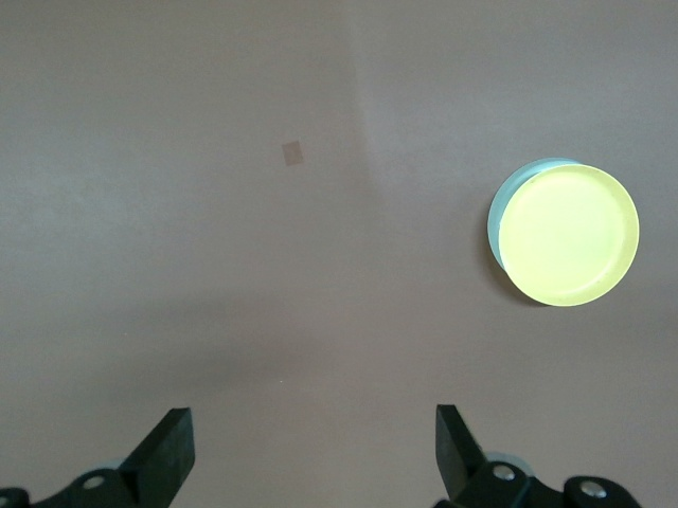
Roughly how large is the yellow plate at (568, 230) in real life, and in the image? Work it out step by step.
True span ≈ 18.7 cm
Opposite edges: (568, 165), (568, 305)
Apparent span = 305 - 165 = 140 px
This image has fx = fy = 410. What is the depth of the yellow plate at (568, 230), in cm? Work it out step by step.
Distance = focal length × true span / apparent span = 410 × 18.7 / 140 = 54.8 cm
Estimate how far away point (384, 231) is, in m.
0.56
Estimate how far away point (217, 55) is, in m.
0.54
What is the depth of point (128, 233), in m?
0.56
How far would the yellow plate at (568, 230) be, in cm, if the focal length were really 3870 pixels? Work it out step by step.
Distance = focal length × true span / apparent span = 3870 × 18.7 / 140 = 516.9 cm
